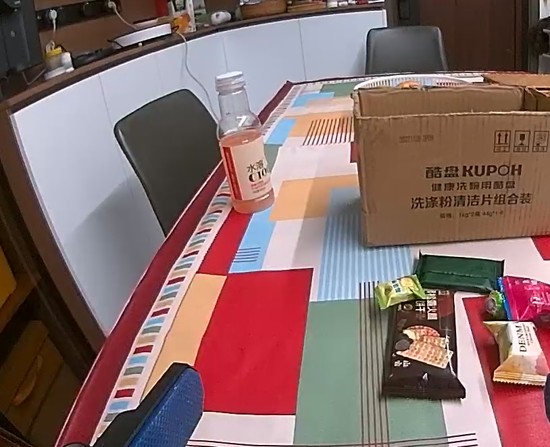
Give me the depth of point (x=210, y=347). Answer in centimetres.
Approximately 37.6 centimetres
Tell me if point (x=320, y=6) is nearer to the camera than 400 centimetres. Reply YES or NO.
YES
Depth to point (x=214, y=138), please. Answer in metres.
Approximately 1.203 metres
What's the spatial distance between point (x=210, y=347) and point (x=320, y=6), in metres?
Approximately 2.195 metres
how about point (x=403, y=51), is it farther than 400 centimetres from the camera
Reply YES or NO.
NO
